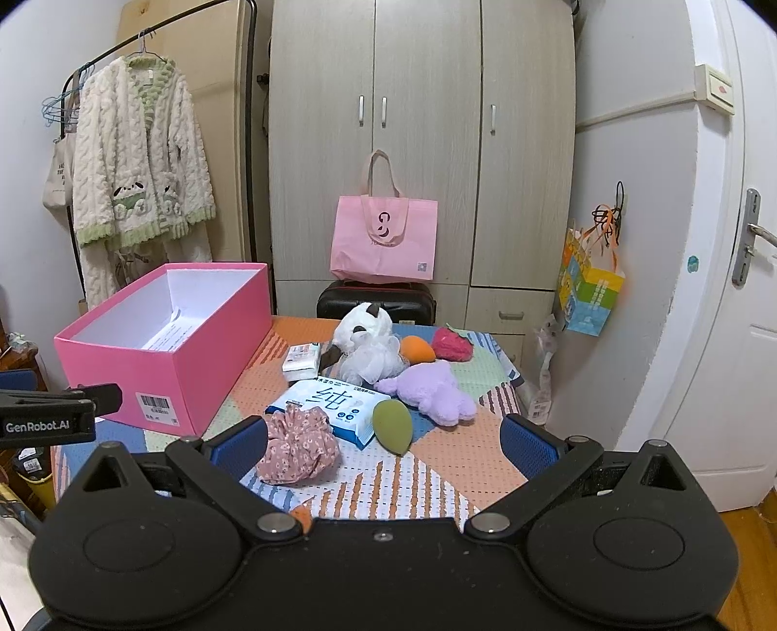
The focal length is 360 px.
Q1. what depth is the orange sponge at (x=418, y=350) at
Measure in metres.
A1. 0.478 m

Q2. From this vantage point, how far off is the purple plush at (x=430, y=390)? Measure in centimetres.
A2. 39.3 cm

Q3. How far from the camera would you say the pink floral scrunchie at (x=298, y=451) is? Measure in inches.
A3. 11.7 in

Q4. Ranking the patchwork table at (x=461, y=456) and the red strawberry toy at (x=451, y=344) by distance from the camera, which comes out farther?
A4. The red strawberry toy

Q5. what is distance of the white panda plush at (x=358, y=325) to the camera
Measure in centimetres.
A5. 47.9 cm

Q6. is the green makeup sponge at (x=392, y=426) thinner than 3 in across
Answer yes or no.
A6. Yes

